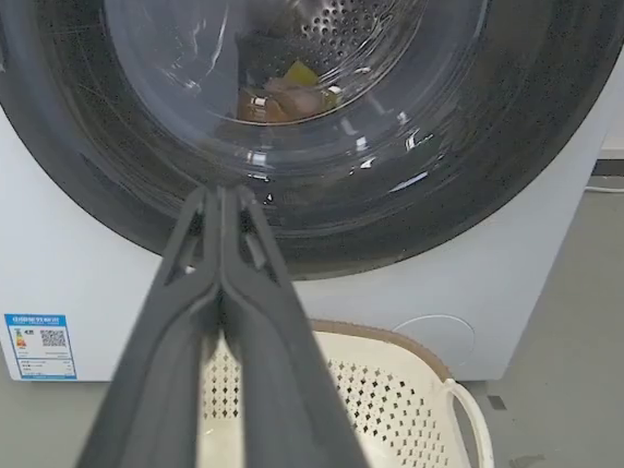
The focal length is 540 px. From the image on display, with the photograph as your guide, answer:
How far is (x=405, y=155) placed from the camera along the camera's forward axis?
486 mm

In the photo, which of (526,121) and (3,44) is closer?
(3,44)

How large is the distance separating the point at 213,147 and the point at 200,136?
0.054 feet

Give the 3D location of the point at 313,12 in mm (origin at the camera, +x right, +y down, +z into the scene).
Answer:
(3, -193, 453)

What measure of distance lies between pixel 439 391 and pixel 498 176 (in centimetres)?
22.6

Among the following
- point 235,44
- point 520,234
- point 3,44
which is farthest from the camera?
point 520,234

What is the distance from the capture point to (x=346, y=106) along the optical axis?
502 mm

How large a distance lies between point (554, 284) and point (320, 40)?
66.4 centimetres

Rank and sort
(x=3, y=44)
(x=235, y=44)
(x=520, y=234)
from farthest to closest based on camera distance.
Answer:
(x=520, y=234) > (x=235, y=44) > (x=3, y=44)

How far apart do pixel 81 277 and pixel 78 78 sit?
233 millimetres

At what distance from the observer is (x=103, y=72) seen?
418 mm

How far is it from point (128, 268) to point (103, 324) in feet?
0.294

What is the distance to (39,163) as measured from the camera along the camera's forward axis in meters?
0.428

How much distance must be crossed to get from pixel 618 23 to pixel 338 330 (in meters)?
0.386

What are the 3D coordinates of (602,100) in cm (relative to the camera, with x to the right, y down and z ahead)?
(26.0, -12.1, 50.6)

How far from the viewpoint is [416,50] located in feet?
1.567

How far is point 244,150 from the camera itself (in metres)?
0.514

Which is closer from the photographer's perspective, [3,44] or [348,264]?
[3,44]

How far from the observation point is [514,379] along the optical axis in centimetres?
78.2

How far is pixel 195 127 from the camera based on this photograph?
49.3cm

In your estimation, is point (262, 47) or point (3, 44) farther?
point (262, 47)

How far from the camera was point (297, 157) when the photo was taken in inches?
20.32

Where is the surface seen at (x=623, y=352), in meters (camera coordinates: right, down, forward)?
(0.439, 0.166, 0.843)
